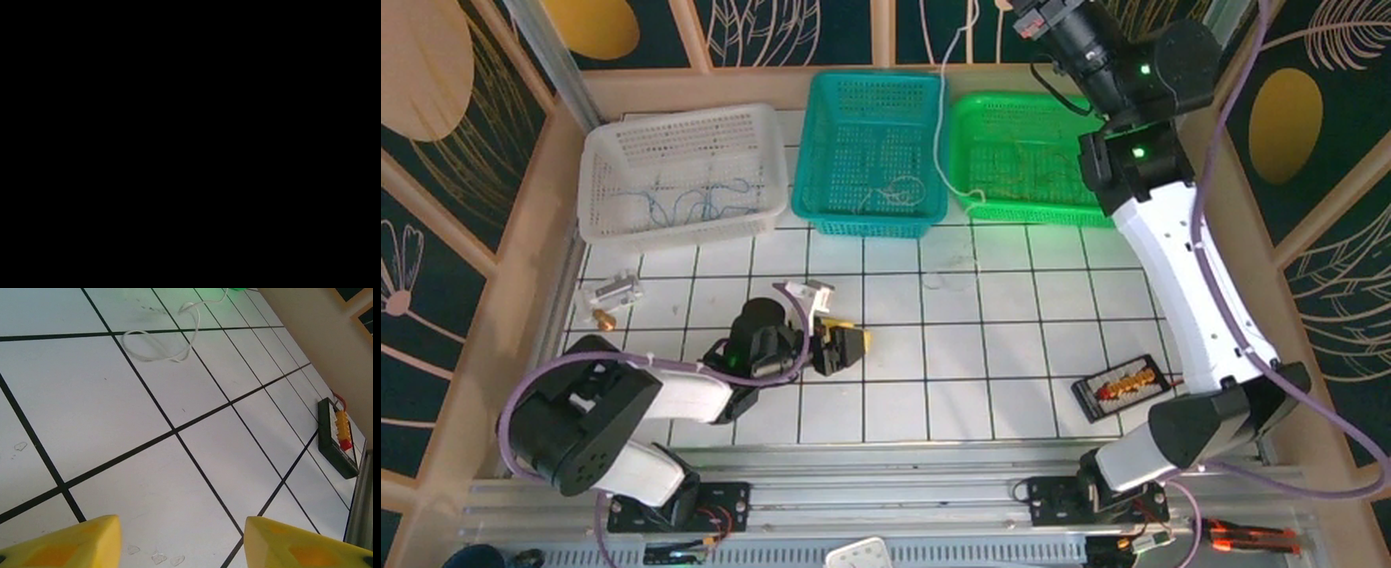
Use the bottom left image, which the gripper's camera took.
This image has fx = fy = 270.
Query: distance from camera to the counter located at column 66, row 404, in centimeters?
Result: The camera is 16.6 cm from the counter located at column 66, row 404.
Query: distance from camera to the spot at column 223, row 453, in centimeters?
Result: The camera is 24.2 cm from the spot at column 223, row 453.
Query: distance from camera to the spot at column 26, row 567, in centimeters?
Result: The camera is 5.9 cm from the spot at column 26, row 567.
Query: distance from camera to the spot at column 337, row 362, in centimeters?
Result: The camera is 62.0 cm from the spot at column 337, row 362.
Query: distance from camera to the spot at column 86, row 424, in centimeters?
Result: The camera is 16.8 cm from the spot at column 86, row 424.
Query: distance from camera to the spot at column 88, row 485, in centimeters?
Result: The camera is 15.0 cm from the spot at column 88, row 485.
